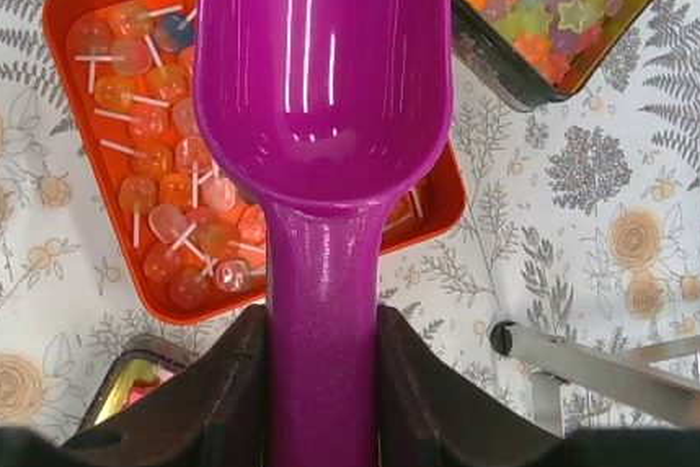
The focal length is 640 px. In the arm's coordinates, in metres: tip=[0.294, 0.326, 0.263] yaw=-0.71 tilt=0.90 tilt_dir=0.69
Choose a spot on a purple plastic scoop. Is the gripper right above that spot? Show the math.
Purple plastic scoop: at (323, 92)
Going straight down, the gripper lands at: (324, 320)
Error right in the image ≈ 0.004 m
Error up in the image ≈ 0.057 m
Image right, in the arm's axes = (cos(yaw), sin(yaw)) = (cos(-0.71), sin(-0.71)) = (0.758, -0.652)
Image up, in the arm's axes = (-sin(yaw), cos(yaw)) = (0.652, 0.758)
Move = error right * image right + error up * image up = 0.004 * (0.758, -0.652) + 0.057 * (0.652, 0.758) = (0.040, 0.041) m
Goal = tip + move = (0.294, 0.326) + (0.040, 0.041) = (0.334, 0.367) m
Distance to move = sqrt(0.040^2 + 0.041^2) = 0.057 m
Lined up (within 0.02 m)? 0.057 >= 0.02, so no
